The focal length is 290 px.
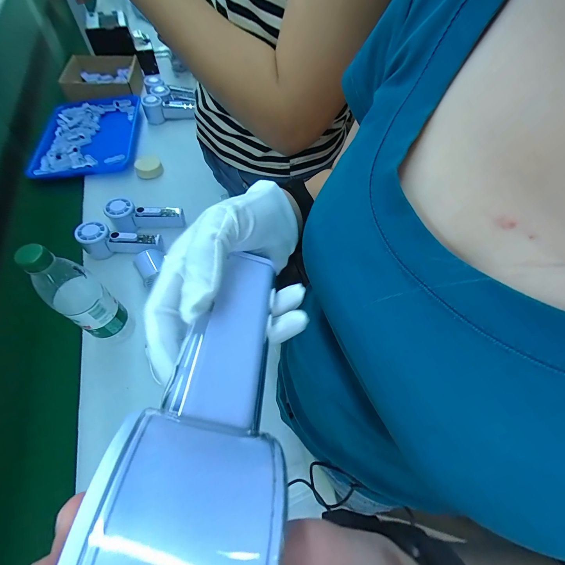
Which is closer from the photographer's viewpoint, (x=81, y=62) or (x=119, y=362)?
(x=119, y=362)

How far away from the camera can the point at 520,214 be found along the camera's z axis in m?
0.113

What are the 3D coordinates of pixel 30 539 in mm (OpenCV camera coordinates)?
(-695, 709, 794)

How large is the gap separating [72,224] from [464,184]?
1.036 metres

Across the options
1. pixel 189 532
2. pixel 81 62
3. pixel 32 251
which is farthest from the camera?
pixel 81 62

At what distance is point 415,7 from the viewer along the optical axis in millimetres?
158

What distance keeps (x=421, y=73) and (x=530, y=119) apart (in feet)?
0.207

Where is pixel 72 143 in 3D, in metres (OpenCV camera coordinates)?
(-0.578, -0.382, 0.794)

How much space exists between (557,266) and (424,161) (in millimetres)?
71

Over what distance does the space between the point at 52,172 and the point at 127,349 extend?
0.548 meters

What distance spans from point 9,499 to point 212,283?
1.154 m

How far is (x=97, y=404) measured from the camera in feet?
1.438

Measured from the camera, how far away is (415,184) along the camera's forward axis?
0.461 ft

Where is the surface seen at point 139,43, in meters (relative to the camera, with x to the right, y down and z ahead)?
(-0.499, -0.834, 1.003)

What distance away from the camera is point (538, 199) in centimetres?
10.9

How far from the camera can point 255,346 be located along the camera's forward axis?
14.1 centimetres

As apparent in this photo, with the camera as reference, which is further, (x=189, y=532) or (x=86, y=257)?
(x=86, y=257)

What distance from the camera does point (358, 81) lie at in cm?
21.6

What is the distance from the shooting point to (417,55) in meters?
0.154

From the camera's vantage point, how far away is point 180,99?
2.909 feet

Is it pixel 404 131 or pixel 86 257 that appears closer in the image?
pixel 404 131

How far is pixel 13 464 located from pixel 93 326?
0.785 meters

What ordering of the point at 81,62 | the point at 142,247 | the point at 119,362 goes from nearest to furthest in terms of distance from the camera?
1. the point at 119,362
2. the point at 142,247
3. the point at 81,62
